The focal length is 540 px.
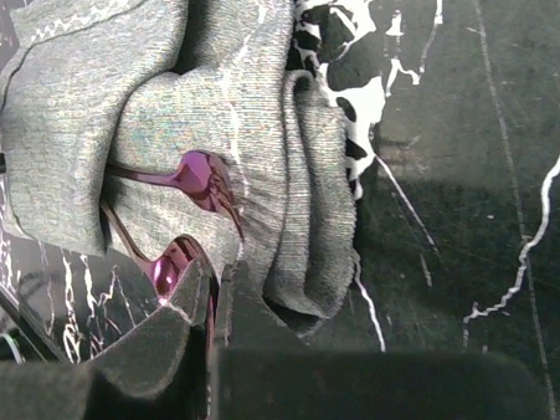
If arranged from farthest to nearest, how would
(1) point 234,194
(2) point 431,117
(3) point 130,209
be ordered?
(3) point 130,209 → (1) point 234,194 → (2) point 431,117

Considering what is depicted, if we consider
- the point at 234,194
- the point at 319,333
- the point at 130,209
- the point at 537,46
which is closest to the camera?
the point at 537,46

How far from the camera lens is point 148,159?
0.221 metres

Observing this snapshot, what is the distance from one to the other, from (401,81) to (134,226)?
147 mm

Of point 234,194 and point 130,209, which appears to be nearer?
point 234,194

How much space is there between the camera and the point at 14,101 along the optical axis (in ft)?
0.956

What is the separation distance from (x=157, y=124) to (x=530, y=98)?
0.126 metres

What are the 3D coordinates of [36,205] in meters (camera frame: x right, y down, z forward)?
(-0.139, -0.003, 0.299)

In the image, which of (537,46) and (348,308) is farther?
(348,308)

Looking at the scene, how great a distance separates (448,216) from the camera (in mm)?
154

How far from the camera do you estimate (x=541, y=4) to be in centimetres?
12.6

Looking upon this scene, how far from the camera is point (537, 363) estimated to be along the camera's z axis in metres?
0.145

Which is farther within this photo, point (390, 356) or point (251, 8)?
point (251, 8)

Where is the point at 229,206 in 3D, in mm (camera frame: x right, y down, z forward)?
(-17, -1, 181)

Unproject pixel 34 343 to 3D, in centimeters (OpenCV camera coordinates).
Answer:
(-21.4, 11.6, 45.5)

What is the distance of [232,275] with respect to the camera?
0.131 metres

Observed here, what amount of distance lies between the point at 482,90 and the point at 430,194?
3.2 cm

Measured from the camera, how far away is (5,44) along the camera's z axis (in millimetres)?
368

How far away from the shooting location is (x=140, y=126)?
207mm

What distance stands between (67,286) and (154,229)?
6.98 inches

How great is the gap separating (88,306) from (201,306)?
280 millimetres

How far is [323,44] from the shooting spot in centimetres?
17.2

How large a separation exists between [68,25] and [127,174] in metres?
0.084
